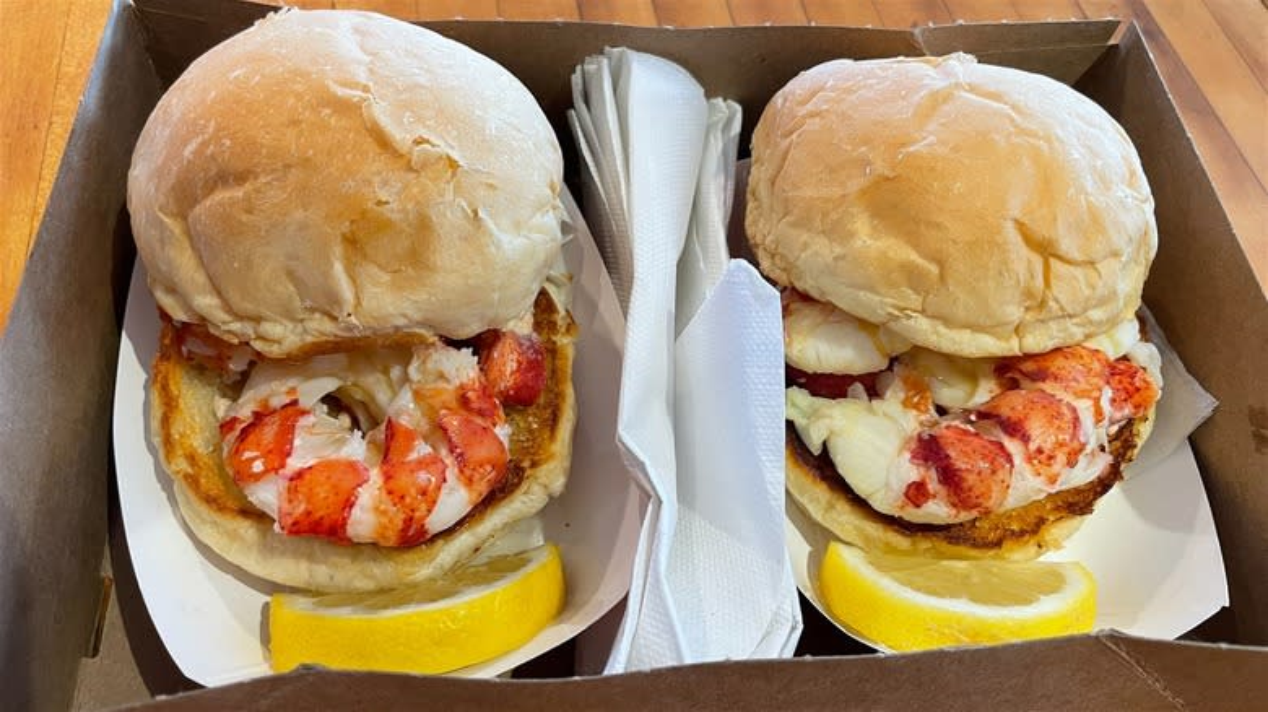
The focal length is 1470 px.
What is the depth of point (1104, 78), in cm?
45.4
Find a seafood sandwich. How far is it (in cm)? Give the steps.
Pixel: (353, 299)
Edge pixels: (329, 12), (377, 587)
Apparent span = √((377 - 329)² + (587 - 12)²) = 577 px
Real span ≈ 13.9 cm
Depth = focal length × real span / apparent span = 1470 × 13.9 / 577 = 35.4 cm
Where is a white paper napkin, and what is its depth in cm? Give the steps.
Pixel: (686, 381)
Edge pixels: (642, 54), (720, 659)
Apparent span = √((720 - 642)² + (659 - 54)²) = 610 px
Real span ≈ 15.1 cm
Depth = focal length × real span / apparent span = 1470 × 15.1 / 610 = 36.4 cm
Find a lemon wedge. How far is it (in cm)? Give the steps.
Pixel: (421, 620)
Edge pixels: (272, 646), (561, 594)
Apparent span = √((561 - 272)² + (646 - 594)²) = 294 px
Real span ≈ 6.8 cm
Depth = focal length × real span / apparent span = 1470 × 6.8 / 294 = 34.0 cm
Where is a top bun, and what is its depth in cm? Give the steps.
Pixel: (343, 186)
Edge pixels: (129, 189), (561, 182)
Apparent span = √((561 - 129)² + (189 - 182)²) = 432 px
Real span ≈ 10.2 cm
Depth = focal length × real span / apparent span = 1470 × 10.2 / 432 = 34.7 cm
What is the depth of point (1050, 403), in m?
0.369
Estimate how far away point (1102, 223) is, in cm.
36.2
